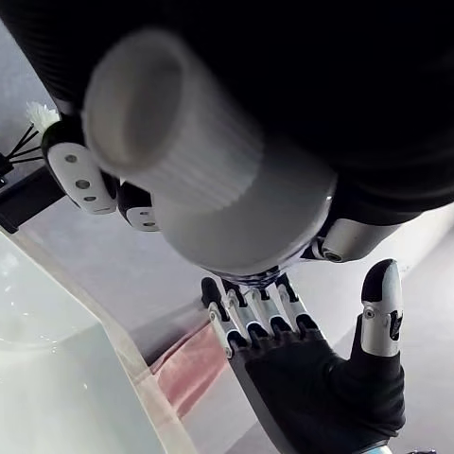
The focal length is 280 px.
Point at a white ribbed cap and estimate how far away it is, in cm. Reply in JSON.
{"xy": [165, 130], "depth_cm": 5.8}
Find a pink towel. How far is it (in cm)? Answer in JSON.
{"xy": [190, 366], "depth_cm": 72.5}
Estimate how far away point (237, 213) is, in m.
0.082
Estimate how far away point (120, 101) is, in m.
0.061
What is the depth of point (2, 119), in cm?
36.4
